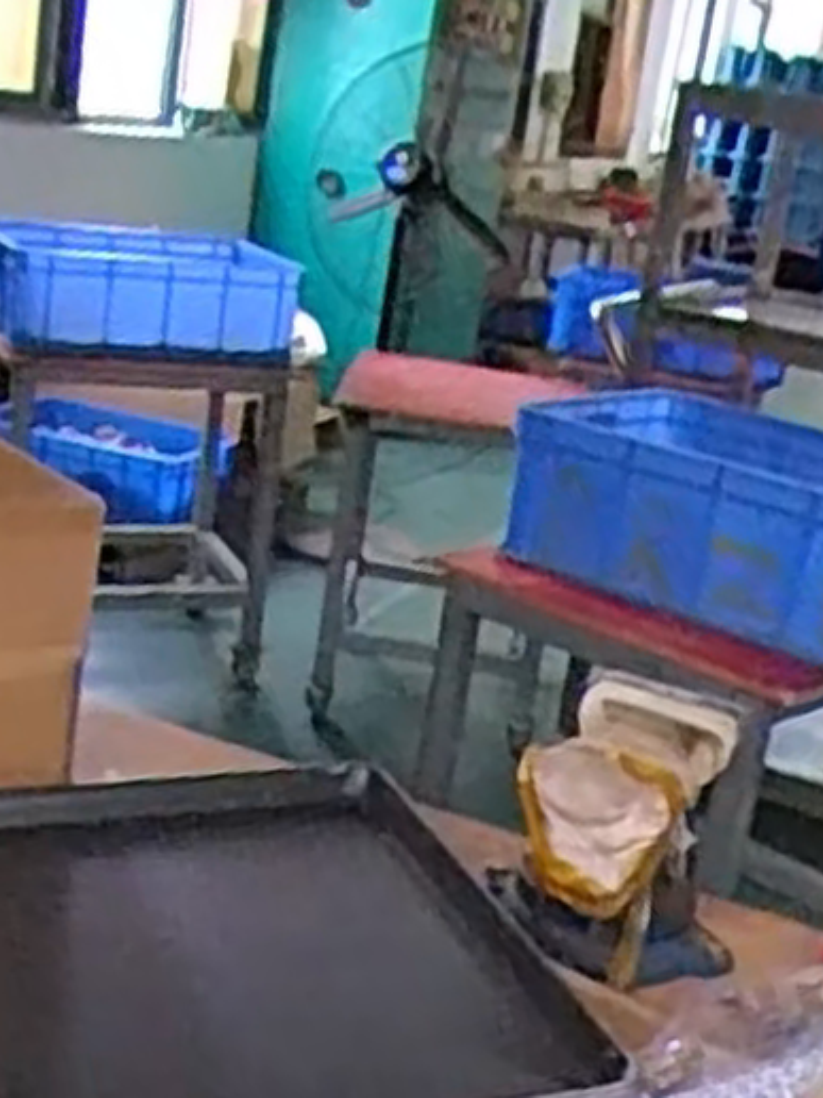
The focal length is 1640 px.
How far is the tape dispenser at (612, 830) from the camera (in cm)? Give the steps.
Edges: (612, 670), (612, 985)
Actual size ≈ 21.4 cm
Size in the image = 985 - 670 = 315 px
Distance from the camera = focal length × actual size / size in the image = 1640 × 21.4 / 315 = 111.4 cm
